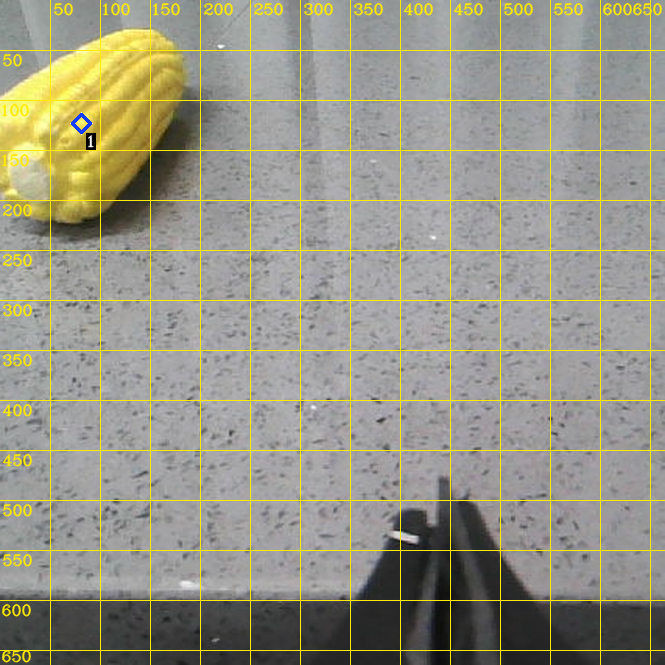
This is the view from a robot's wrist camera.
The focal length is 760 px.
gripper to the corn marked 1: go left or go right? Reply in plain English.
Left, that's it.

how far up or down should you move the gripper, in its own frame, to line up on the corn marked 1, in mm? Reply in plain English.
Estimate: 51 millimetres up.

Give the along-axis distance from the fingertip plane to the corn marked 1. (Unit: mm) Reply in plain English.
Around 192 millimetres to go.

